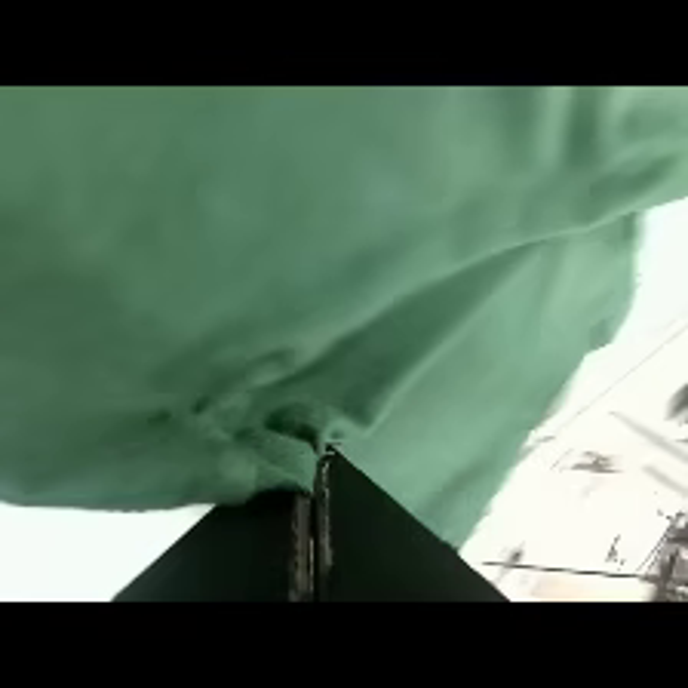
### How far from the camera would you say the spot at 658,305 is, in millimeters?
361 mm.

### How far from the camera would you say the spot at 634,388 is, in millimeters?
413 mm.

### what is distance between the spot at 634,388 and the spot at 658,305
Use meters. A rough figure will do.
0.07 m.

